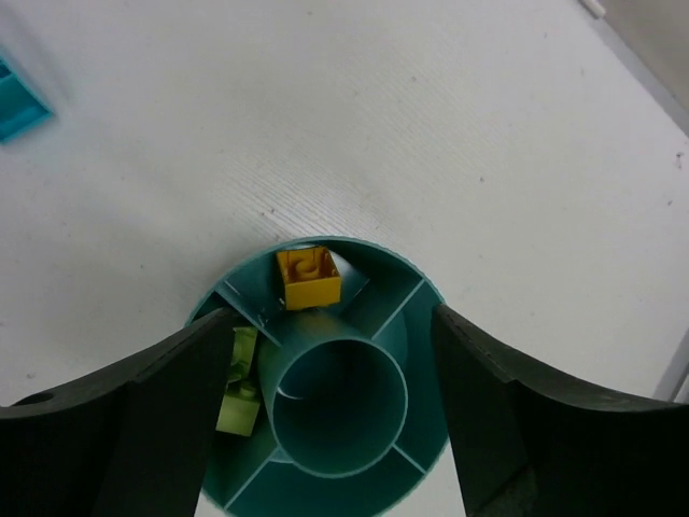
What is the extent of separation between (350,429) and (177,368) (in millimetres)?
138

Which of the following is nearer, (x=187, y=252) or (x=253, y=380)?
(x=253, y=380)

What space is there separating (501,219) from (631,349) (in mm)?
183

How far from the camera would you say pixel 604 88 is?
36.3 cm

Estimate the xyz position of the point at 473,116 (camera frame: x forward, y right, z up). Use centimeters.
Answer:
(32.8, 9.8, 11.2)

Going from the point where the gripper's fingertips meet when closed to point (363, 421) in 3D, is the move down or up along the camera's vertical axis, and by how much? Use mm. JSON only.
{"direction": "down", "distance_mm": 62}

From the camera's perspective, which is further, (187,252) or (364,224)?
(364,224)

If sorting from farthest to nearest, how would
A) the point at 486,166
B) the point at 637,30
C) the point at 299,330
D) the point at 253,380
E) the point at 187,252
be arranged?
1. the point at 637,30
2. the point at 486,166
3. the point at 187,252
4. the point at 253,380
5. the point at 299,330

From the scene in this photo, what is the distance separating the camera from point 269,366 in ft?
0.66

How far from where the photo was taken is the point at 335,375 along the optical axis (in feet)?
0.91

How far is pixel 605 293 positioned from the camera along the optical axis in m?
0.37

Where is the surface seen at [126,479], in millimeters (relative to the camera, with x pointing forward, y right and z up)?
(78, -41, -40)

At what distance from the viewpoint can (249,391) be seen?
0.23 m

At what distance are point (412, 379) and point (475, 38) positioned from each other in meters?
0.26

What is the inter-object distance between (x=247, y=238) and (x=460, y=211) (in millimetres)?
162

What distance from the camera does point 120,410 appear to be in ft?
0.25

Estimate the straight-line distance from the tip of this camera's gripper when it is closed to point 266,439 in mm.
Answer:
100

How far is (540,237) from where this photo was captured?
350 millimetres

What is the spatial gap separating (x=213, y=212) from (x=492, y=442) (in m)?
0.23

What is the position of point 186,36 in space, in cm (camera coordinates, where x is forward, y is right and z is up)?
(26.9, -10.2, 14.4)

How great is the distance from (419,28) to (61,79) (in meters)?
0.24

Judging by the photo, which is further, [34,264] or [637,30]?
[637,30]

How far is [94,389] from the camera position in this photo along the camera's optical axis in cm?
7.9

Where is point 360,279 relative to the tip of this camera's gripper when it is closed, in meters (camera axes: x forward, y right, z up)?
(0.133, 0.014, 0.007)

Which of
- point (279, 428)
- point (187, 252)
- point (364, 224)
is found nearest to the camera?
point (279, 428)

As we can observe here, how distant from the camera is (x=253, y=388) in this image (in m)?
0.24

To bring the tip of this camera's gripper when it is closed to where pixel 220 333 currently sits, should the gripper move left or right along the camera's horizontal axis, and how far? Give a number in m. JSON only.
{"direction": "left", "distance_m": 0.035}
